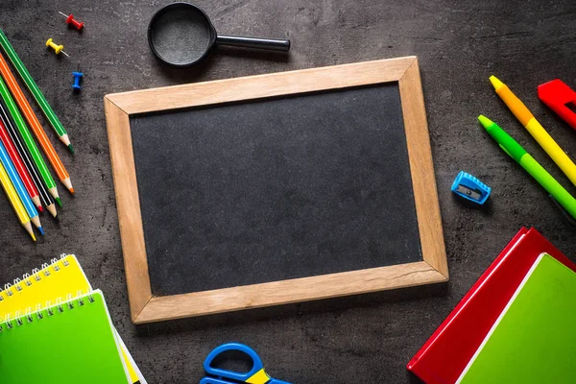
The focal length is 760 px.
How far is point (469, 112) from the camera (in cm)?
59.2
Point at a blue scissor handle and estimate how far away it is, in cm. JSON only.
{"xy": [229, 372], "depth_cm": 57.8}
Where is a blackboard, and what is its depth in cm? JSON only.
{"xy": [276, 192], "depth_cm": 57.9}
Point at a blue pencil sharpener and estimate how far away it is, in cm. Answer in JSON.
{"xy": [470, 188], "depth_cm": 58.2}
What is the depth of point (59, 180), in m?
0.596
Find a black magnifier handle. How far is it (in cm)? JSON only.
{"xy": [254, 42], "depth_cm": 58.1}
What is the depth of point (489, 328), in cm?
57.4
